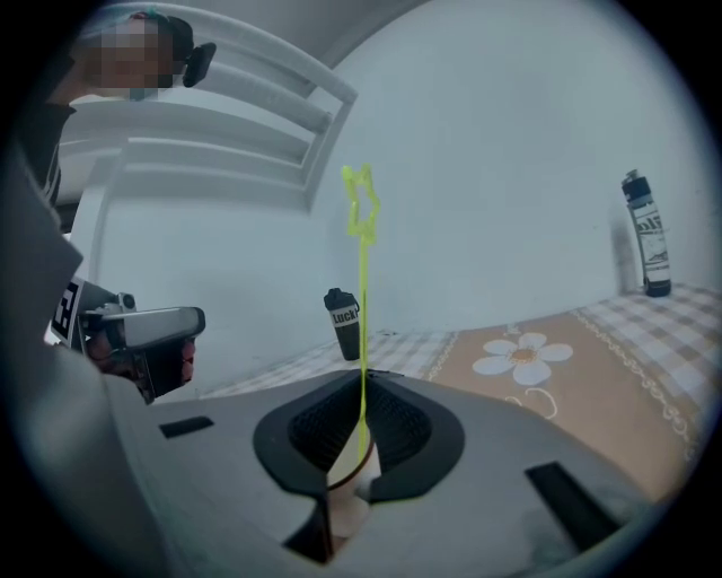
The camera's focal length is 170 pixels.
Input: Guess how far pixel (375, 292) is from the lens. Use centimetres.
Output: 66.0 cm
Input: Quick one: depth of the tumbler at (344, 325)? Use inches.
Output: 18.7 in
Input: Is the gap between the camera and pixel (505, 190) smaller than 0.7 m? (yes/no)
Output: yes
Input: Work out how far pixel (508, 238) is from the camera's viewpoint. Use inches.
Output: 14.1 in
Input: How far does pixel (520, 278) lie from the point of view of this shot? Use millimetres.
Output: 348 mm
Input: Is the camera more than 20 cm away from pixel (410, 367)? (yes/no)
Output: yes
